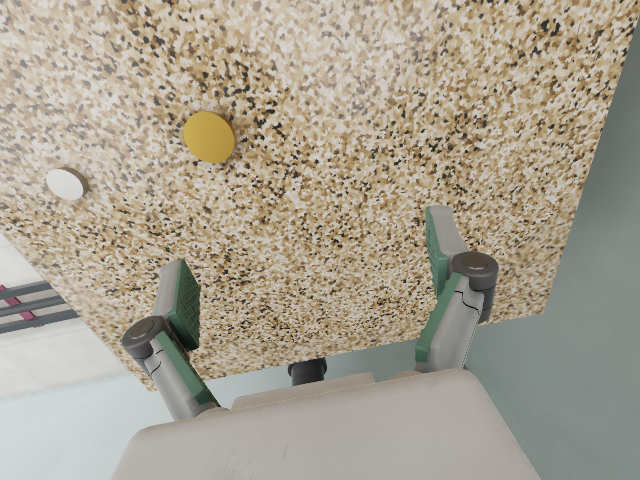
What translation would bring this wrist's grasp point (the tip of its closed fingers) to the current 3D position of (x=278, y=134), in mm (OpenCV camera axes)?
(-40, -125, 145)

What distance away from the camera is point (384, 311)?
459 millimetres

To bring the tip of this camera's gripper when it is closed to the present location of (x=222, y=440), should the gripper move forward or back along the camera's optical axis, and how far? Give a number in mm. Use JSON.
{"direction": "back", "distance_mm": 105}

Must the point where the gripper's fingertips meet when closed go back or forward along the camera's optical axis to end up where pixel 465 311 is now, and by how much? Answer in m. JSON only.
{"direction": "back", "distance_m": 0.066}

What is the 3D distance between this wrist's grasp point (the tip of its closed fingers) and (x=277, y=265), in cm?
24.3

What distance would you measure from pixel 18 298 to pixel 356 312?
201.1 cm

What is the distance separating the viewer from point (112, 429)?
1520 millimetres

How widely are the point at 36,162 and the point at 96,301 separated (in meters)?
0.205

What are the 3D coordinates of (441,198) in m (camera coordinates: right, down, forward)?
(0.164, -0.056, 0.360)

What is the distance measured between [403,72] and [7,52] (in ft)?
1.249

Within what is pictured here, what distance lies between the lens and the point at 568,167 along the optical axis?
1.158 feet

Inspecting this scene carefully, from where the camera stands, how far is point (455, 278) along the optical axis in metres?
0.098

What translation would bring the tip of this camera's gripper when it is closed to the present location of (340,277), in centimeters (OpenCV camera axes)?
(3.9, 5.2, 25.6)

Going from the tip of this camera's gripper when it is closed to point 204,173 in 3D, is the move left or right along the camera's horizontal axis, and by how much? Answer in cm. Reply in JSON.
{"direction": "left", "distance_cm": 13.0}

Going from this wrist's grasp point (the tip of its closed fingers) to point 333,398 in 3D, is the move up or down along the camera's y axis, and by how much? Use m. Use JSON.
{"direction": "down", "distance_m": 0.027}

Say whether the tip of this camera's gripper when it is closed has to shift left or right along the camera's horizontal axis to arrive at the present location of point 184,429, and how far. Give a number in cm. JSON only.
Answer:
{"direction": "left", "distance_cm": 2.1}

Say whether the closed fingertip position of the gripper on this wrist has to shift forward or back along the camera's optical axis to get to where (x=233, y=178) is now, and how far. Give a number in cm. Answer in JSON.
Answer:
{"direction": "forward", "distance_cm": 16.6}

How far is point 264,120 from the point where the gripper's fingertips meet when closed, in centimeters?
20.1

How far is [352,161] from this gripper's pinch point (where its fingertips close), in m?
0.201

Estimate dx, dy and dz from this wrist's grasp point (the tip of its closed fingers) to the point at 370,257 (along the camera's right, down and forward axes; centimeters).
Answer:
(8.3, 2.0, 24.1)
